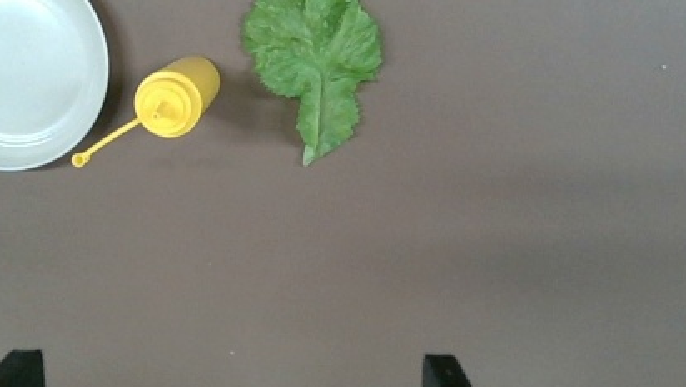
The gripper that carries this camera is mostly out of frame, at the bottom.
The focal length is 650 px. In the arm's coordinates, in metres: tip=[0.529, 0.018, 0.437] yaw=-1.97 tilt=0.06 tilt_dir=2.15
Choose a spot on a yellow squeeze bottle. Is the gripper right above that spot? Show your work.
Yellow squeeze bottle: at (175, 94)
Spot straight below the gripper: (282, 119)
Error right in the picture ~ -0.068 m
Error up in the picture ~ 0.041 m
Picture right, in the arm's axes = (cos(yaw), sin(yaw)) = (cos(-1.97), sin(-1.97)) = (-0.389, -0.921)
Picture up, in the arm's axes = (-sin(yaw), cos(yaw)) = (0.921, -0.389)
Move = error right * picture right + error up * picture up = -0.068 * (-0.389, -0.921) + 0.041 * (0.921, -0.389) = (0.064, 0.047) m
New position = tip + move = (0.529, 0.018) + (0.064, 0.047) = (0.593, 0.065) m
Distance to move = sqrt(0.064**2 + 0.047**2) = 0.079 m
Lined up (within 0.02 m)? 0.079 >= 0.02, so no
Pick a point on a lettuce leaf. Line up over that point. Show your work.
Lettuce leaf: at (308, 39)
Spot straight below the gripper: (282, 119)
Error right in the picture ~ 0.023 m
Error up in the picture ~ 0.074 m
Picture right, in the arm's axes = (cos(yaw), sin(yaw)) = (cos(-1.97), sin(-1.97)) = (-0.389, -0.921)
Picture up, in the arm's axes = (-sin(yaw), cos(yaw)) = (0.921, -0.389)
Move = error right * picture right + error up * picture up = 0.023 * (-0.389, -0.921) + 0.074 * (0.921, -0.389) = (0.059, -0.050) m
New position = tip + move = (0.529, 0.018) + (0.059, -0.050) = (0.588, -0.032) m
Distance to move = sqrt(0.059**2 + (-0.050)**2) = 0.077 m
Lined up before the move (within 0.02 m)? 0.077 >= 0.02, so no
